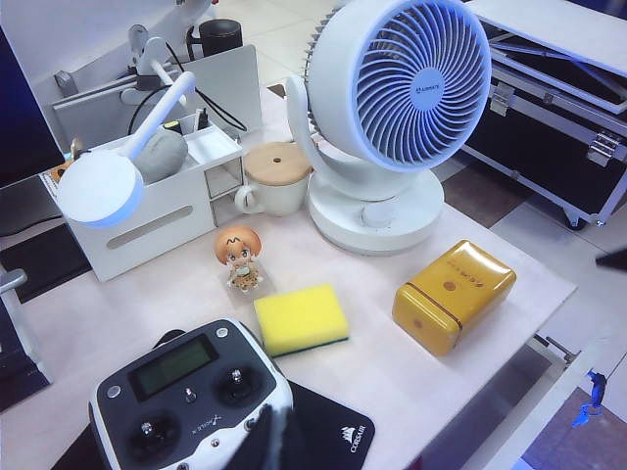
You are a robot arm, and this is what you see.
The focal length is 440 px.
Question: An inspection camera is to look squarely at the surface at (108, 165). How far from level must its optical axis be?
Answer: 60°.

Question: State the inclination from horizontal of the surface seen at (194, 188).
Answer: 89°.

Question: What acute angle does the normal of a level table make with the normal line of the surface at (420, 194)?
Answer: 2°.

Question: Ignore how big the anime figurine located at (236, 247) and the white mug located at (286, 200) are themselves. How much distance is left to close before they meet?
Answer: 10.0 cm.

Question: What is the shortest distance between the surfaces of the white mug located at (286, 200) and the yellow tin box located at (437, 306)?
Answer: 22.0 cm.

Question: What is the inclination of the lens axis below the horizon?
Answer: 45°.

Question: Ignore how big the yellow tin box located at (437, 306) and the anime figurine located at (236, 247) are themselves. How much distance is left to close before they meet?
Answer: 16.9 cm.

